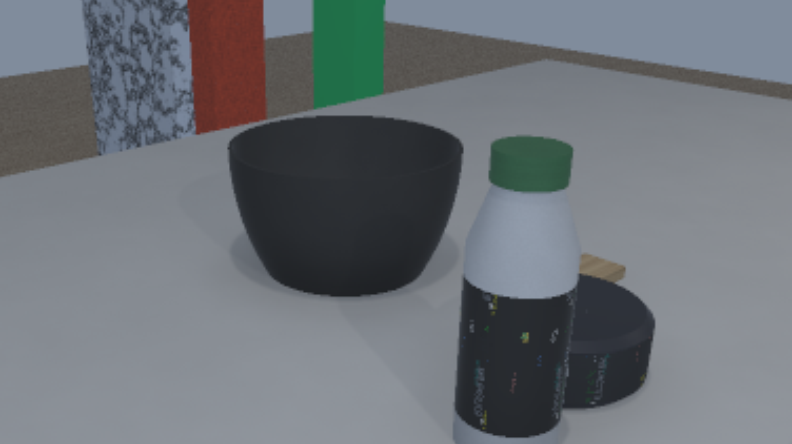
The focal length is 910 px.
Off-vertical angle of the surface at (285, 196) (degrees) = 4
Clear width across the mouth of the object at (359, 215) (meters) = 0.133
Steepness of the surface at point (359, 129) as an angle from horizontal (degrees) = 87
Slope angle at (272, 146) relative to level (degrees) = 85
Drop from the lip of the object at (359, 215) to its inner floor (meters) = 0.067
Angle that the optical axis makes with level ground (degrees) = 21
